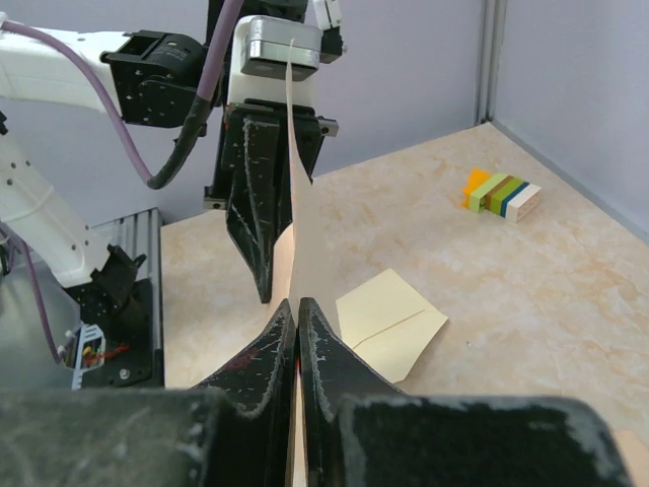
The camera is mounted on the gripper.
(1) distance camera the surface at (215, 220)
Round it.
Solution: Looks like 84 cm.
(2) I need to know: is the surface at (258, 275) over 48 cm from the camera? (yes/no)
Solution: No.
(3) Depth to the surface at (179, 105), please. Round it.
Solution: Around 35 cm.
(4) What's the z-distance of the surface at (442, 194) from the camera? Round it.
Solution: Somewhere near 78 cm.
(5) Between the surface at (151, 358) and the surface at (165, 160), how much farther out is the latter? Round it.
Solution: 22 cm, approximately.
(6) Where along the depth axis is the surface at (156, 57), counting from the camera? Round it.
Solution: 34 cm.
